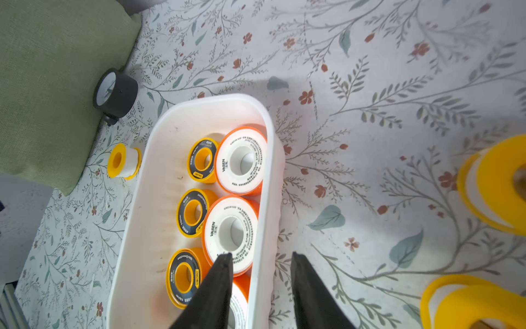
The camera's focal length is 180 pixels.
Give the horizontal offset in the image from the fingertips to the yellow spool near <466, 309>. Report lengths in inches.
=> 4.8 inches right
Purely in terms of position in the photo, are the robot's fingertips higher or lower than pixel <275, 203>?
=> lower
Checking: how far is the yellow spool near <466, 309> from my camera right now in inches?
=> 4.3 inches
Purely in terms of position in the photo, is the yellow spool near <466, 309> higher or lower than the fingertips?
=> lower
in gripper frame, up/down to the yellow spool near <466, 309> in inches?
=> 1.3 inches down
